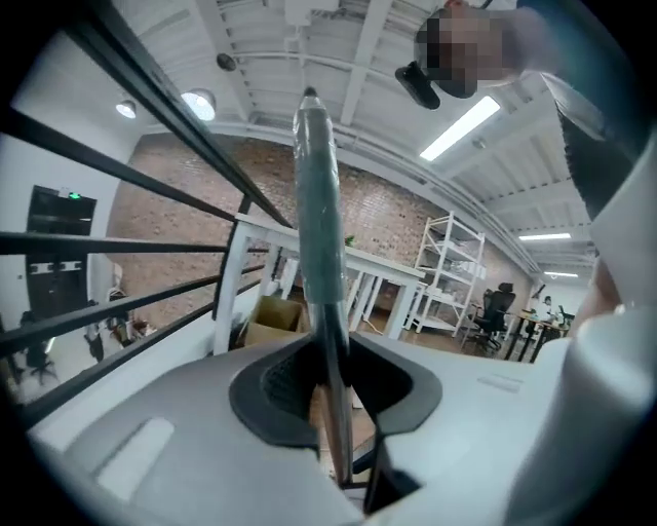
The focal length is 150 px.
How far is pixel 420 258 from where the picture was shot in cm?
260.9

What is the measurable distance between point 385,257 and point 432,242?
858 millimetres

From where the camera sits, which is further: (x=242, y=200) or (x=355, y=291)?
(x=355, y=291)

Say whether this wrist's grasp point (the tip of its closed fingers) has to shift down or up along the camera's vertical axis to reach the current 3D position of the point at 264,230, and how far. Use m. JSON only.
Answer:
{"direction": "up", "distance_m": 0.164}

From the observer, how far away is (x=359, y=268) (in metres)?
0.593

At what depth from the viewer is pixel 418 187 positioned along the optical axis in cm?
255.5

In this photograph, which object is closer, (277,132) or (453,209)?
(277,132)

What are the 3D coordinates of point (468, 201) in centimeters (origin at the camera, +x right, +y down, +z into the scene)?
(268.6, -112.9, 232.0)

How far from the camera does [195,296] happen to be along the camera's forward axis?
7.223 feet

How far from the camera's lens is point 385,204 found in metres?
2.526

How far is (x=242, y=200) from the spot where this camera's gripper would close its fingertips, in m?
0.956

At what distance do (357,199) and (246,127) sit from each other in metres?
2.410

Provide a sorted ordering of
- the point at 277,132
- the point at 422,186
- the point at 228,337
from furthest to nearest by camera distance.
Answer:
the point at 422,186 > the point at 277,132 > the point at 228,337

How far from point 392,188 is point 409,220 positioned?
645 millimetres

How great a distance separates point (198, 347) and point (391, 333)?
0.922 meters

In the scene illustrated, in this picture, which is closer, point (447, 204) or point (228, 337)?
point (228, 337)

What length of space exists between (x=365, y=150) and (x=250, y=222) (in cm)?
245.6

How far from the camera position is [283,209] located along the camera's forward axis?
7.691ft

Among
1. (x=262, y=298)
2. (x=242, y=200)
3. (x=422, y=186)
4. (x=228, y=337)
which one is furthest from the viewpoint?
(x=422, y=186)

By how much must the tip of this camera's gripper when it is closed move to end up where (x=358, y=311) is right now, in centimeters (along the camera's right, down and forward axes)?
(20.2, 32.9, 99.0)

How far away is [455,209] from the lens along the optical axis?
267.1 centimetres

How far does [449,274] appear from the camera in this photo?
6.786 ft

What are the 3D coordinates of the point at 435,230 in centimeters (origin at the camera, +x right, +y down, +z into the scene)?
(201.8, -56.1, 261.4)

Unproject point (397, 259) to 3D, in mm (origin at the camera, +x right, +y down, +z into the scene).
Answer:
(1191, -10, 2608)

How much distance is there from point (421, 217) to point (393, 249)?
85.8 cm

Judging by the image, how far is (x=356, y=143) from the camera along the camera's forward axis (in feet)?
6.754

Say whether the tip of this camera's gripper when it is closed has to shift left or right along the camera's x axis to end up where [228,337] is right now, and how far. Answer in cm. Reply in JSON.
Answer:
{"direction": "left", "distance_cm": 47.2}
